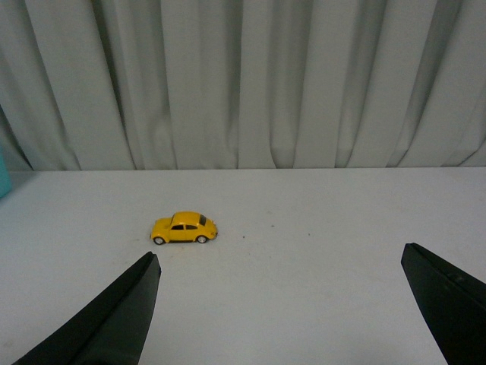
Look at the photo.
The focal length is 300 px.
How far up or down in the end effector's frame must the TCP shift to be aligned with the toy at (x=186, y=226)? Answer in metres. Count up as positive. -0.214
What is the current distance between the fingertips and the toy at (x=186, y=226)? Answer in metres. 0.374
